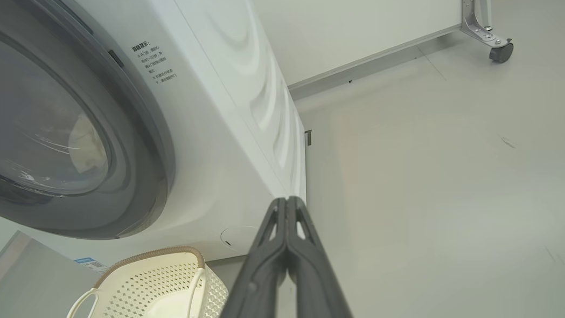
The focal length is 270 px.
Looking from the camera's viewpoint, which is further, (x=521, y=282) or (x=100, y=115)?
(x=521, y=282)

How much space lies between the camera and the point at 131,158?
356 mm

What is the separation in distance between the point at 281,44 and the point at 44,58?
0.708 meters

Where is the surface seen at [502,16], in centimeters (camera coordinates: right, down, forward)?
(81.3, -52.9, 95.3)

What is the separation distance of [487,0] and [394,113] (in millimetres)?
495

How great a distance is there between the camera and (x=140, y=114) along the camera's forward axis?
0.982 feet

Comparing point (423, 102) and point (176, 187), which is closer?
point (176, 187)

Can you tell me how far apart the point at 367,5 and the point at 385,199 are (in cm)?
60.1

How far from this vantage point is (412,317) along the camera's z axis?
1.339 ft

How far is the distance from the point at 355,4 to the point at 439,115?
416 mm

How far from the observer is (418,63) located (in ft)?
3.073

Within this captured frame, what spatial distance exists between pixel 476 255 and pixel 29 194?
79.2 cm

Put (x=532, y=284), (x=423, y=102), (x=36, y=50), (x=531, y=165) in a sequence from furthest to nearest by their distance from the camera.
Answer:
(x=423, y=102) → (x=531, y=165) → (x=532, y=284) → (x=36, y=50)

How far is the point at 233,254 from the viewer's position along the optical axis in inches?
23.26

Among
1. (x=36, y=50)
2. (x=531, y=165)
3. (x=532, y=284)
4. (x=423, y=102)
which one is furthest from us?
(x=423, y=102)

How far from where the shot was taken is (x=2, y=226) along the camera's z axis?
1060 millimetres

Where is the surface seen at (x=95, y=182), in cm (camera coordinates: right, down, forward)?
(-32.5, 4.0, 45.7)

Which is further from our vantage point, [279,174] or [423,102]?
[423,102]

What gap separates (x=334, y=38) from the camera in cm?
87.2

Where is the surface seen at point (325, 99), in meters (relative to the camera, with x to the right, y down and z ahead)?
(0.158, -0.226, 1.010)

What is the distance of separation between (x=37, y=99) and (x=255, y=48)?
0.371 m

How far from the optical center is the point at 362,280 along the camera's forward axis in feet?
1.583

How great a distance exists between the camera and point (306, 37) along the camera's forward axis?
869mm
